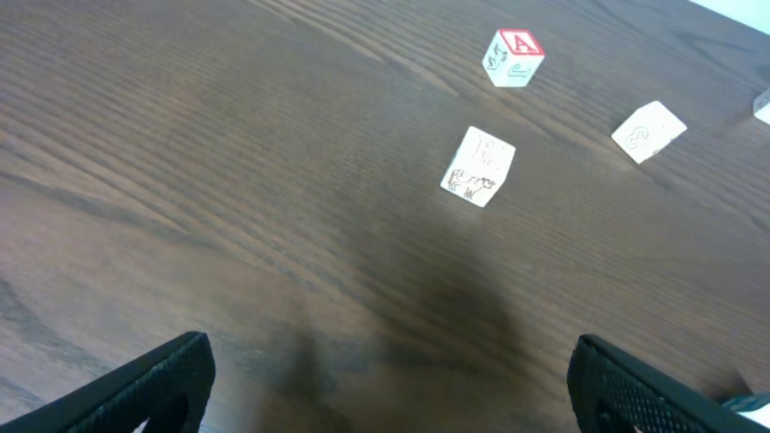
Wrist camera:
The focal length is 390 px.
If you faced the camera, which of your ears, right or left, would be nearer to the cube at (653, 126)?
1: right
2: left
2
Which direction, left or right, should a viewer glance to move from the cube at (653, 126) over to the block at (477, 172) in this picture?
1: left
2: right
1
